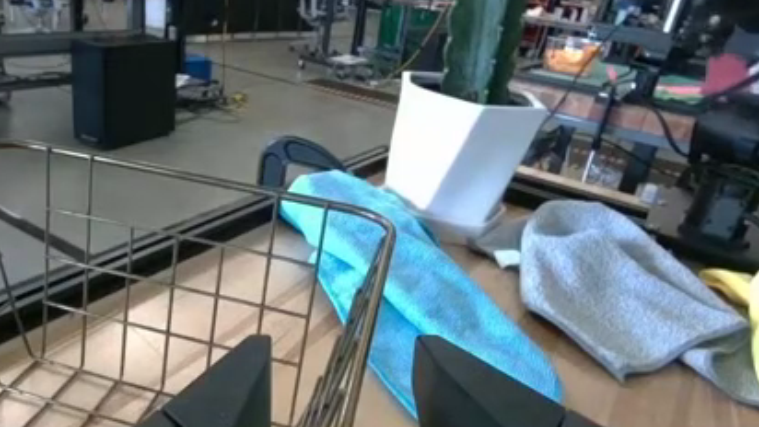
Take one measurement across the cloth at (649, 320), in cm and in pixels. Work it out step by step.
True size ≈ 21.6 cm
Endpoints: (523, 219), (756, 406)
Size in the image = √((756 - 523)² + (406 - 219)²) = 299 px
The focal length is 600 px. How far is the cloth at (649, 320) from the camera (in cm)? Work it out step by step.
Distance from the camera = focal length × true size / size in the image = 600 × 21.6 / 299 = 43.3 cm
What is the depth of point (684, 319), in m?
0.439
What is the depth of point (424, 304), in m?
0.428
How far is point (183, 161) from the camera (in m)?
3.036
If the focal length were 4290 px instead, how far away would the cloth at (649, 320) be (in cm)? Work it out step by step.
Distance from the camera = focal length × true size / size in the image = 4290 × 21.6 / 299 = 309.9 cm
